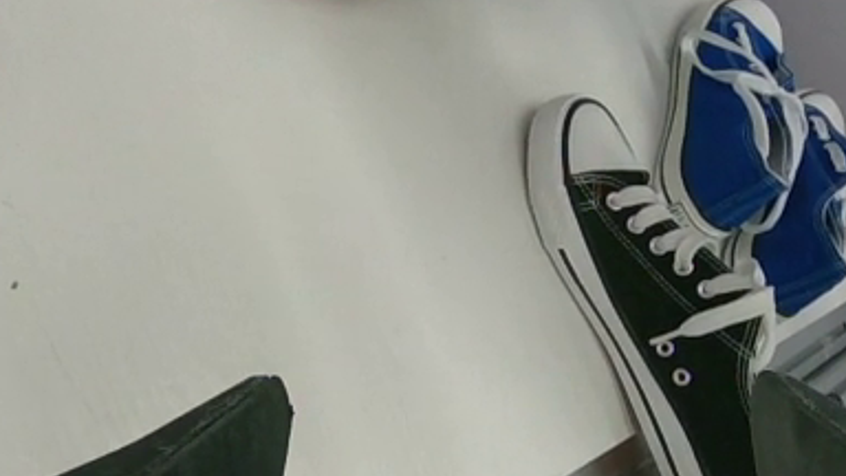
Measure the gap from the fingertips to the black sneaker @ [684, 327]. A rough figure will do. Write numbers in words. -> three hundred three millimetres
